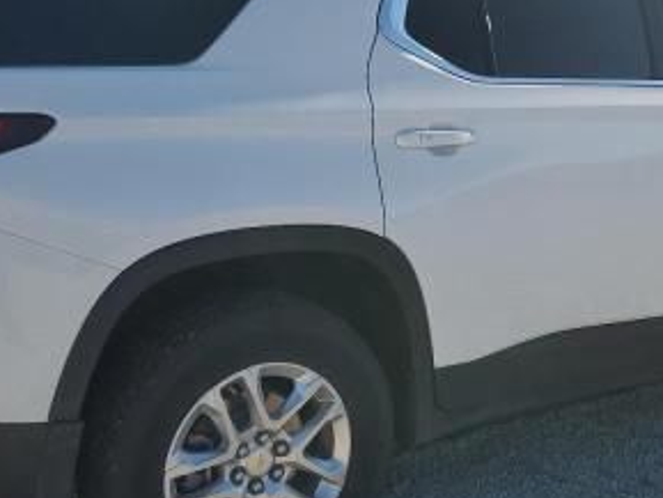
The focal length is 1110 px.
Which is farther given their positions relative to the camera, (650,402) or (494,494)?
(650,402)

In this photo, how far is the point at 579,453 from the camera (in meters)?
3.87

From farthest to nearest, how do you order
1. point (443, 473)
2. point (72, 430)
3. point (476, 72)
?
point (443, 473) > point (476, 72) > point (72, 430)

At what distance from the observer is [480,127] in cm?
296

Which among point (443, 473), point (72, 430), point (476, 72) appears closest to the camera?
point (72, 430)

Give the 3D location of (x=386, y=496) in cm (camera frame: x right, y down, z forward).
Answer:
(18, 80, 356)

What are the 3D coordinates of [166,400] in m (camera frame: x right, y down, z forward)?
(-0.39, 0.36, 2.62)

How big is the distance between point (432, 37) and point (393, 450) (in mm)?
1140

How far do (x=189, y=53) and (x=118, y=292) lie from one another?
601 millimetres

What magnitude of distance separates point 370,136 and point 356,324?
56 cm

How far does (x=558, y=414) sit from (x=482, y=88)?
1696 millimetres

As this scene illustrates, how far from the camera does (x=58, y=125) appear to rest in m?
2.44

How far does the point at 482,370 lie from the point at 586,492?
0.74m

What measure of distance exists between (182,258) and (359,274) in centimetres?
56

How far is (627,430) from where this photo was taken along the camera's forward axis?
406cm

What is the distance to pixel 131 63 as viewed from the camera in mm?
2592

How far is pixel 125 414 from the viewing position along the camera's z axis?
260cm

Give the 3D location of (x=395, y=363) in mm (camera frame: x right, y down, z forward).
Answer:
(180, 318, 3071)

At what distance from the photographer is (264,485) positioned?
284cm

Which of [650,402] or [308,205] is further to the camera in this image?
[650,402]

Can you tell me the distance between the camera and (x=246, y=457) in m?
2.79

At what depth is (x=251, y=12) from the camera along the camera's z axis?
9.04 feet

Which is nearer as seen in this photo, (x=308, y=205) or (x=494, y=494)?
(x=308, y=205)
